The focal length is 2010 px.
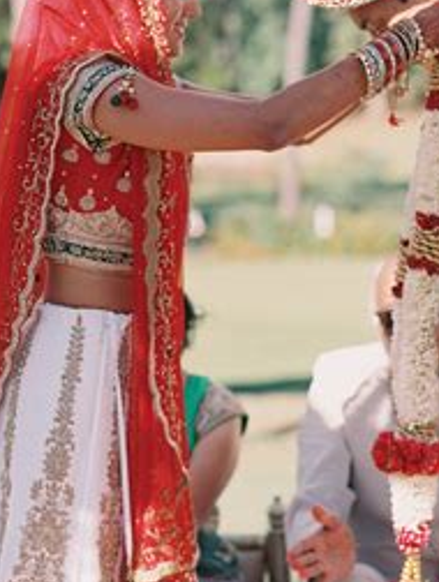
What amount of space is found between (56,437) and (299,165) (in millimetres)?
31723

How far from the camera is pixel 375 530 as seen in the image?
17.6 ft

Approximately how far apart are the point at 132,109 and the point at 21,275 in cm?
44

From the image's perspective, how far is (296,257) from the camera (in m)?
29.0

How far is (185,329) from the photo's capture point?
4884 millimetres

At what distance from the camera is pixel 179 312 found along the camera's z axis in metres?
4.25

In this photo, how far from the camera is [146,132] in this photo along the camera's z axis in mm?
3922

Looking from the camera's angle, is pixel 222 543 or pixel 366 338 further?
pixel 366 338

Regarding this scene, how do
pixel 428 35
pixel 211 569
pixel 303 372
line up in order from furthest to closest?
pixel 303 372 > pixel 211 569 > pixel 428 35

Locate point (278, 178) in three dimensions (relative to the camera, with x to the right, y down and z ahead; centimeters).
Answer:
(114, -217, 3882)

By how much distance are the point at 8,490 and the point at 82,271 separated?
0.48 m

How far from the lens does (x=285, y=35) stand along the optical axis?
1939 inches

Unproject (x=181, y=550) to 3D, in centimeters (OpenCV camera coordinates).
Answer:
(-8, 54, 421)

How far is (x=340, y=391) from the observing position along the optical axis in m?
5.37

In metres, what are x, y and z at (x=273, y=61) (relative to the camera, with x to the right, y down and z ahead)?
(1.34, -5.67, 49.44)

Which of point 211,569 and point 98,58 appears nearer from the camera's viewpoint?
point 98,58

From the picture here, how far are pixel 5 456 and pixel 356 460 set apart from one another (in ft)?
4.73

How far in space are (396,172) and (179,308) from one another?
36886mm

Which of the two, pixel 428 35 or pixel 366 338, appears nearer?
pixel 428 35

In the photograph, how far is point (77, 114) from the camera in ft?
13.0

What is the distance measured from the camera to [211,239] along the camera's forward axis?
30.5 metres

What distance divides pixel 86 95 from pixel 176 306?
0.54 m

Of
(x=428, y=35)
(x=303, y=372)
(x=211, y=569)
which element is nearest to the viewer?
(x=428, y=35)
